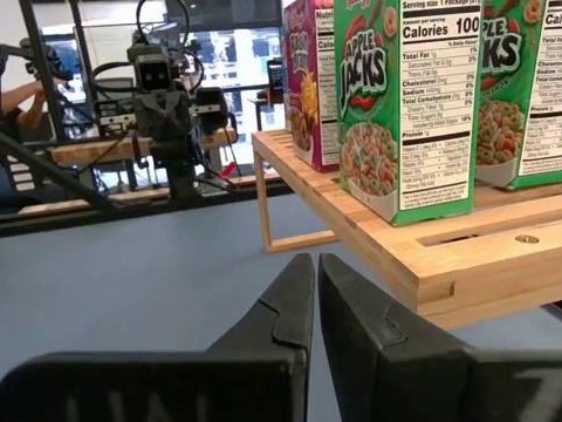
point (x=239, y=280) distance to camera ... 443 mm
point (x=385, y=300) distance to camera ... 76 mm
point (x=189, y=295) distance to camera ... 418 mm
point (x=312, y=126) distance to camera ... 273 mm
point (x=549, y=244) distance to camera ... 151 mm
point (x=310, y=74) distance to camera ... 263 mm
